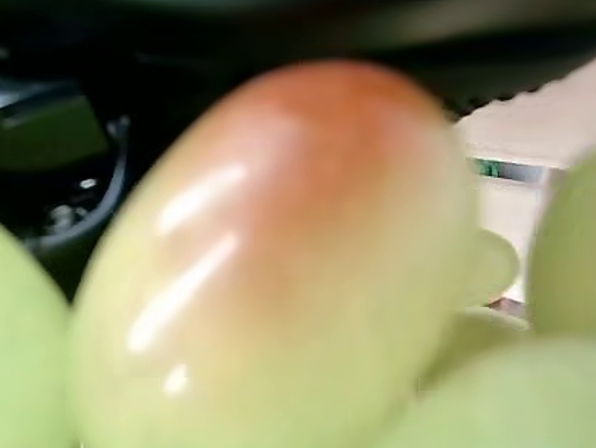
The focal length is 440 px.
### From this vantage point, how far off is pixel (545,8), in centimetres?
5.2 cm or so.

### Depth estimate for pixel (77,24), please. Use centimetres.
Depth: 4.7 cm.

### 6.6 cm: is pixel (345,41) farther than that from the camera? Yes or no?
No

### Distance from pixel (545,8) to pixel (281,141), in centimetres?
Looks like 3.0 cm.

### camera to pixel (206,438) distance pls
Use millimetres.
About 49 mm from the camera.

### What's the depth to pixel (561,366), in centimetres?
Depth: 5.1 cm.

